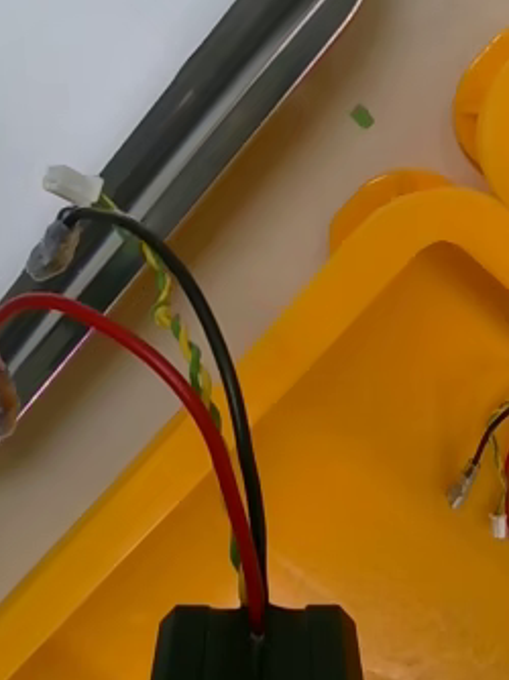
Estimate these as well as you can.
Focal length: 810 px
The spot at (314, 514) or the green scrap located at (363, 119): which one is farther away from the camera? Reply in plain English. Of the spot at (314, 514) and the green scrap located at (363, 119), the one farther from the camera is the spot at (314, 514).
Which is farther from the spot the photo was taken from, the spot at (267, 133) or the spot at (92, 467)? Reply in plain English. Looking at the spot at (267, 133) and the spot at (92, 467), the one further back is the spot at (92, 467).
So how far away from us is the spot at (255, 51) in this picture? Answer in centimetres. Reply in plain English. The camera sees the spot at (255, 51) at a depth of 23.3 centimetres.
